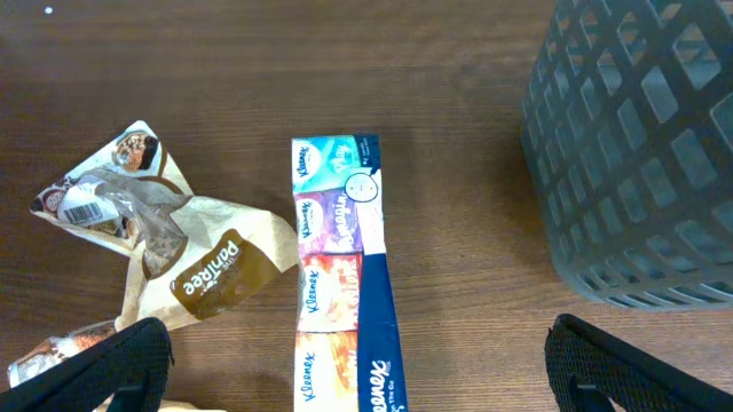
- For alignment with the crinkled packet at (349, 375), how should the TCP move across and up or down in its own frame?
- 1.1 centimeters to the left, then 13.2 centimeters down
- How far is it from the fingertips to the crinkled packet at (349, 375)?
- 16.4 centimeters
